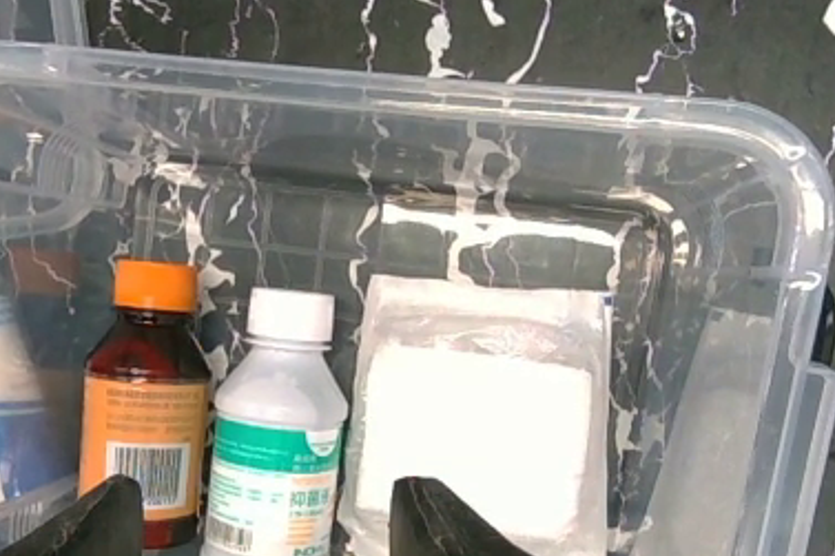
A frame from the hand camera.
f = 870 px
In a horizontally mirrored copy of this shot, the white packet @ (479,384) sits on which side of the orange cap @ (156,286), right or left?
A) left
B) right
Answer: A
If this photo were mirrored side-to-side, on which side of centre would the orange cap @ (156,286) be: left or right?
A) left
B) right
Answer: B
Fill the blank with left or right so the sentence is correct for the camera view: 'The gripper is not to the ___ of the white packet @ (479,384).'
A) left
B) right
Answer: B
